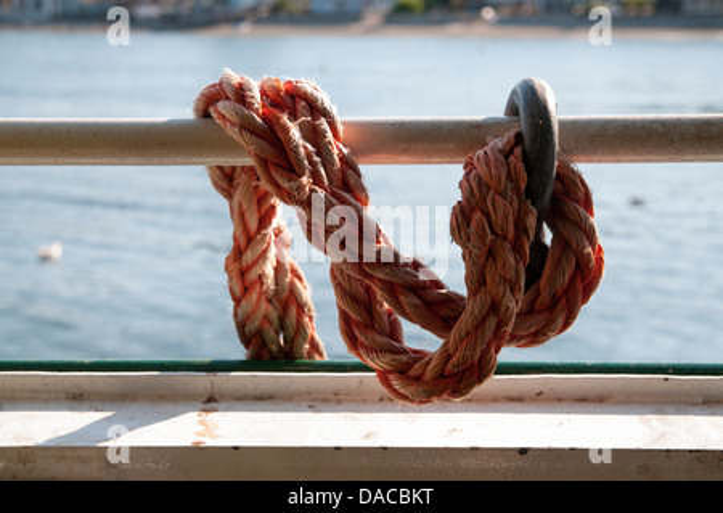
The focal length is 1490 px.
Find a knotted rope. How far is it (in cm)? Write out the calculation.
Location: (381, 270)
Edge pixels: (211, 177), (574, 319)
Size in the image = √((574 - 211)² + (319 - 177)²) = 390 px
Real size ≈ 34.0 cm
Distance = focal length × real size / size in the image = 1490 × 34.0 / 390 = 129.9 cm
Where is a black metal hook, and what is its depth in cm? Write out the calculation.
Location: (537, 158)
Edge pixels: (534, 79), (539, 277)
Size in the image = √((539 - 534)² + (277 - 79)²) = 198 px
Real size ≈ 17.0 cm
Distance = focal length × real size / size in the image = 1490 × 17.0 / 198 = 127.9 cm
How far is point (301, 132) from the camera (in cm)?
134.4
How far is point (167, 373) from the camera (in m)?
1.594
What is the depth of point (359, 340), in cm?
133.9
